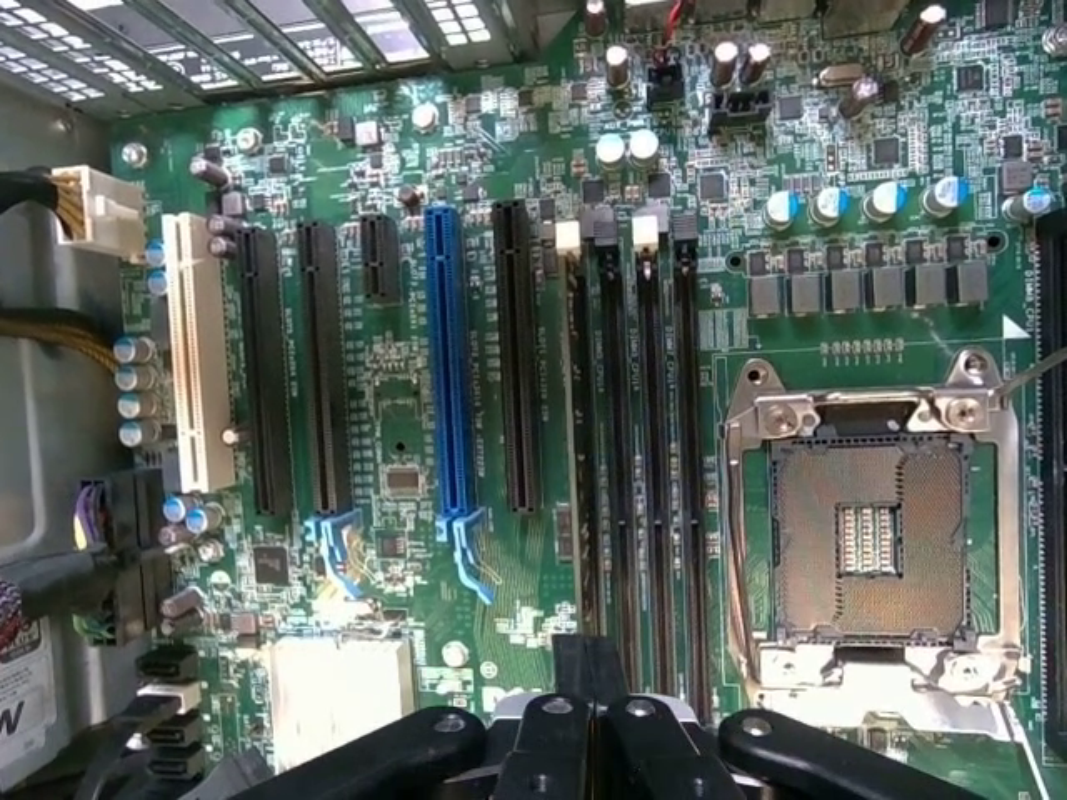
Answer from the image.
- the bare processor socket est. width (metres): 0.076
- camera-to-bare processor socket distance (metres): 0.182
